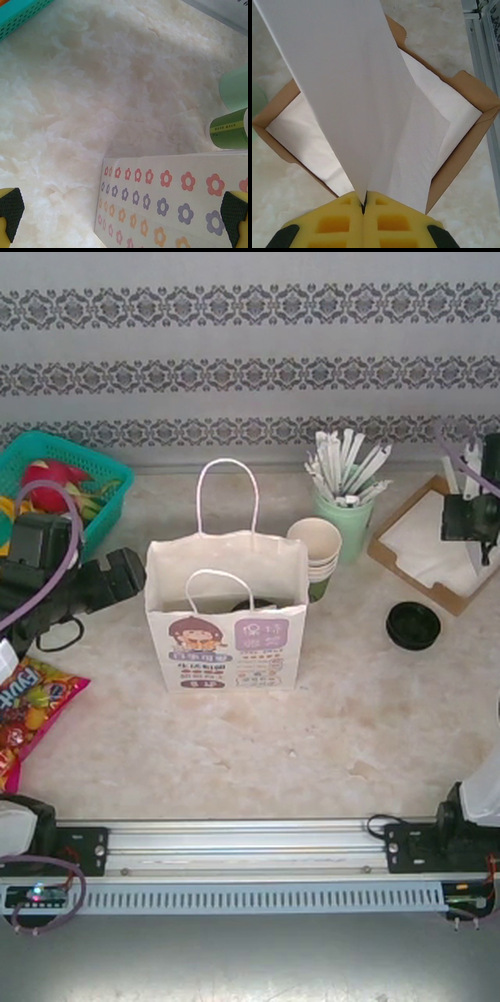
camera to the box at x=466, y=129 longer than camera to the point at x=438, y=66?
No.
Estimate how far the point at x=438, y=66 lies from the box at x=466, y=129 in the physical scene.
Around 10.5 centimetres.
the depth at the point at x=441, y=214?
Around 26.9 centimetres.
